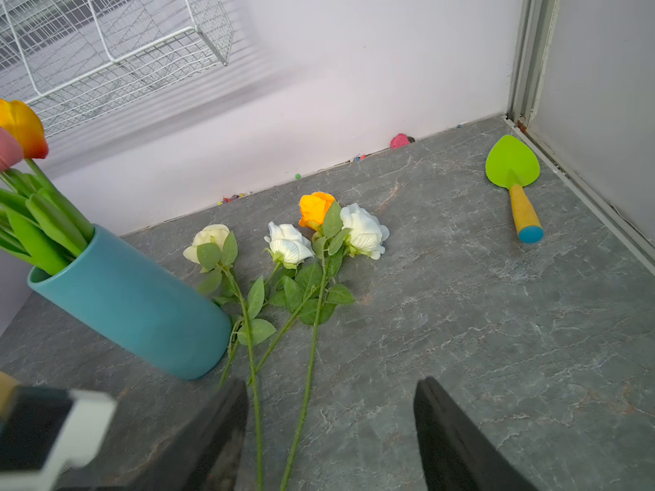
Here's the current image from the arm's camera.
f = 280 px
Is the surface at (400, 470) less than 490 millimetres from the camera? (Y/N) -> Y
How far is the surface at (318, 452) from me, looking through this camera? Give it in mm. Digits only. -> 292
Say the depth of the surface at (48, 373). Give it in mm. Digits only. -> 473
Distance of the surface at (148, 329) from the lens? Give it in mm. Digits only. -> 297
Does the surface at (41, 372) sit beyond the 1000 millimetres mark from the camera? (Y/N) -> N
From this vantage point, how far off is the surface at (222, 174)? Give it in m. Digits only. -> 0.599
